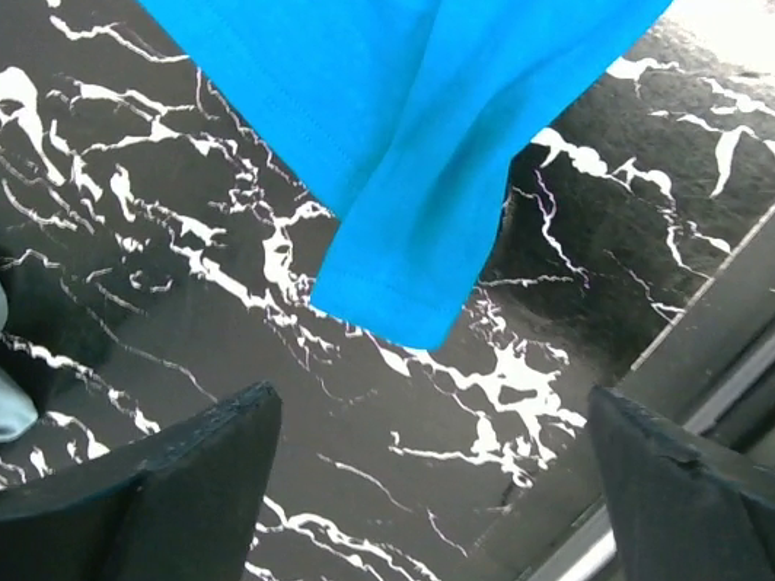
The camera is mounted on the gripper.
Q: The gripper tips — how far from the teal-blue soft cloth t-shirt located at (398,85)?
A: Around 124mm, I'd say.
